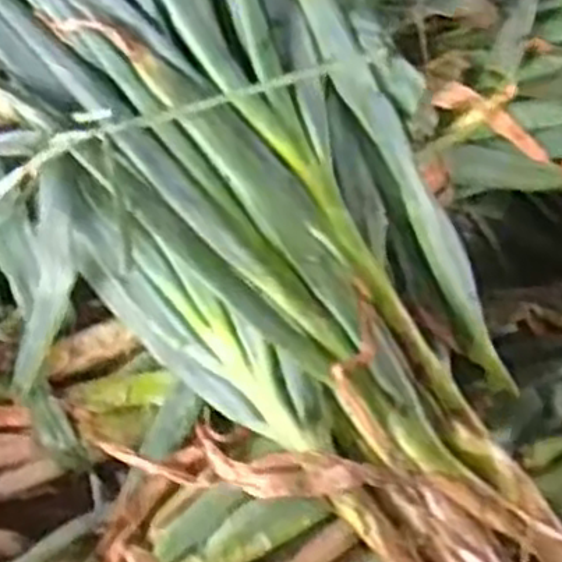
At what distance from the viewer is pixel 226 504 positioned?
26.86 inches

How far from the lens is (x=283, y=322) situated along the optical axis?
2.284 feet

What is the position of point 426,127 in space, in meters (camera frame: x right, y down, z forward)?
(0.117, -0.122, 0.775)

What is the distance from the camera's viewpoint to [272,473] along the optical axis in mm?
665

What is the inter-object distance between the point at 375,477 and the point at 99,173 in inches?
12.24

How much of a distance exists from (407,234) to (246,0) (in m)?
0.229

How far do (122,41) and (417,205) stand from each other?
0.882 ft

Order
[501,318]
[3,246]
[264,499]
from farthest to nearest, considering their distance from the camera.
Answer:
[3,246]
[501,318]
[264,499]

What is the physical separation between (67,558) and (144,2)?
17.63 inches

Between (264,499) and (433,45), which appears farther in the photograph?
(433,45)

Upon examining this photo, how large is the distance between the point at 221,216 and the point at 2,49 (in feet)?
0.882

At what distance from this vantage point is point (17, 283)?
82.4cm

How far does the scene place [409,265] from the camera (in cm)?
74.3

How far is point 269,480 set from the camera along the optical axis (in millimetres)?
664

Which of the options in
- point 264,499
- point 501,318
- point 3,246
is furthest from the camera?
point 3,246

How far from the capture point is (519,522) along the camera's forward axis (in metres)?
0.626

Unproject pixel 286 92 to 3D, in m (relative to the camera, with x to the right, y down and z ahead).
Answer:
(0.004, -0.147, 0.761)

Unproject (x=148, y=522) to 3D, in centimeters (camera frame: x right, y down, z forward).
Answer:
(-10.2, 18.6, 71.1)

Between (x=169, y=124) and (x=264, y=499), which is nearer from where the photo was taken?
(x=264, y=499)

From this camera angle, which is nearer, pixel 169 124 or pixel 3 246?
pixel 169 124

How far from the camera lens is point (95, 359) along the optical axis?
80.1 cm

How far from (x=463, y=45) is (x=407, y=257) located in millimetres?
184

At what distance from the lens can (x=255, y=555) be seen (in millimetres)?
681
